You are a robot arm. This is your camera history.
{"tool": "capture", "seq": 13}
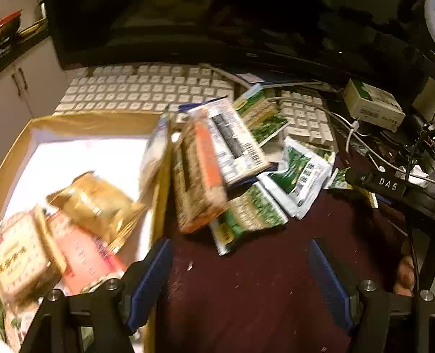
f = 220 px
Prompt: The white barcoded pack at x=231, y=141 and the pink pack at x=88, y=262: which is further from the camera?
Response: the white barcoded pack

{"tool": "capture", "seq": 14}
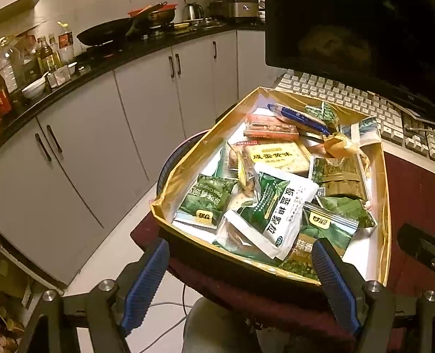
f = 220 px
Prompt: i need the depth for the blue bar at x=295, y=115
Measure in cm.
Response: approximately 24.7 centimeters

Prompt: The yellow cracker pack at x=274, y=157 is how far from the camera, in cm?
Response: approximately 23.7 centimeters

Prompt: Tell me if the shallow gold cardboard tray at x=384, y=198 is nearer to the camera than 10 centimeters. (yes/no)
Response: no

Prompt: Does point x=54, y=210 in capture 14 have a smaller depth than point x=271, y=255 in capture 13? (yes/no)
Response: no

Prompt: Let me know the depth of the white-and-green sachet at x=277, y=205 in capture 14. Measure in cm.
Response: approximately 19.1 centimeters

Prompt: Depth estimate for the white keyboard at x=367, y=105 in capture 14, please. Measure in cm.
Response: approximately 35.9 centimeters

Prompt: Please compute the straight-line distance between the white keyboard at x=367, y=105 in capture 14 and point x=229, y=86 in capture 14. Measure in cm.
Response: approximately 139.2 centimeters

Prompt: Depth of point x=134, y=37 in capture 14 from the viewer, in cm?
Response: approximately 104.4 centimeters

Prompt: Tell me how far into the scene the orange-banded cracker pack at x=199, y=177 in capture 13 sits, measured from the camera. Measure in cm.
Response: approximately 17.9 centimeters

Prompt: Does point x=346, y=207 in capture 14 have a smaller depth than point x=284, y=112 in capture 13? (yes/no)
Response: yes

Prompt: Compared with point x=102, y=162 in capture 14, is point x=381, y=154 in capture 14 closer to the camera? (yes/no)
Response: yes

